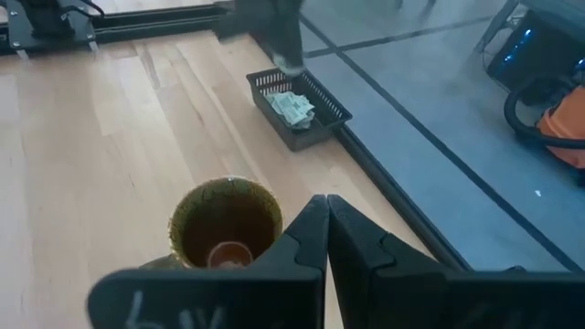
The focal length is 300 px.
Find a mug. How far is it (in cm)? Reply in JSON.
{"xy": [224, 224], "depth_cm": 32.4}
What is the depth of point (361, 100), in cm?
200.1
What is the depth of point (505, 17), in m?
2.568
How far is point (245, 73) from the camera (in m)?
0.579
